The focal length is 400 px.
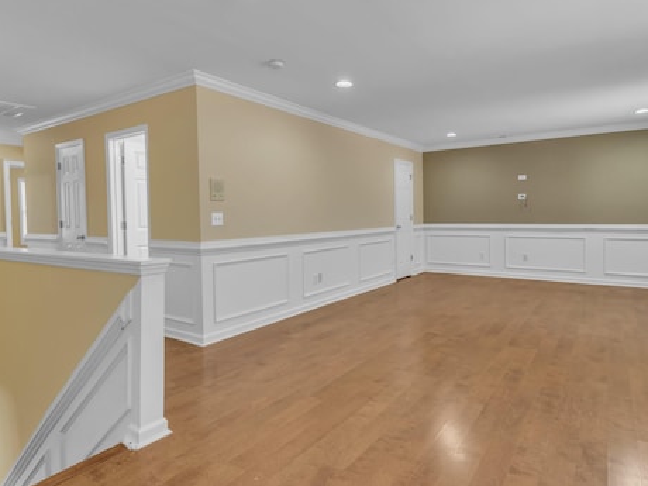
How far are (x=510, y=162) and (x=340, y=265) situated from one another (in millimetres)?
3787

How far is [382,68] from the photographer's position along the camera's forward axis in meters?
3.55

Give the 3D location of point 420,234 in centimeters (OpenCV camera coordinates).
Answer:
(195, -18, 782)

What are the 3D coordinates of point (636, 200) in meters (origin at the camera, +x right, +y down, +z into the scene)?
(4.86, -0.66, 5.79)

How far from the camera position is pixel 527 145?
6.70 meters

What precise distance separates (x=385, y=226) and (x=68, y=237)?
14.8 feet

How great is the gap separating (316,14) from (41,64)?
2.57m

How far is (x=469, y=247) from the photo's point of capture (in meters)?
7.41

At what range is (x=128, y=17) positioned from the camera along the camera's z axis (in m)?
2.68

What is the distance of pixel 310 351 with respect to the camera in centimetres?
363

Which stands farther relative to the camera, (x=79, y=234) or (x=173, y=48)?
(x=79, y=234)

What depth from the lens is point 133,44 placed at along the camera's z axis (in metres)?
3.11

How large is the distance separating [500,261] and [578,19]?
16.8 feet

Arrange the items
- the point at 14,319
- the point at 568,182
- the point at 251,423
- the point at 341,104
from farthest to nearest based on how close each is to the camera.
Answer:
the point at 568,182 > the point at 341,104 > the point at 14,319 > the point at 251,423

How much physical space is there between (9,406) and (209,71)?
3.37m

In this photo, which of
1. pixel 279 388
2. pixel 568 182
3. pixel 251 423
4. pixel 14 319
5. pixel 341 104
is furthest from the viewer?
pixel 568 182

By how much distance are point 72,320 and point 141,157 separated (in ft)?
8.85

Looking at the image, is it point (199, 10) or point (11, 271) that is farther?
point (11, 271)

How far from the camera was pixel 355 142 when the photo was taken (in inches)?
235

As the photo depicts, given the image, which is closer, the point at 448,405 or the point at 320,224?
the point at 448,405

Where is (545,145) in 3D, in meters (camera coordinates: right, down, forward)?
(3.84, -1.68, 6.52)

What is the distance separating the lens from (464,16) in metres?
2.55

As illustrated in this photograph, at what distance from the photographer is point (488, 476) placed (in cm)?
185
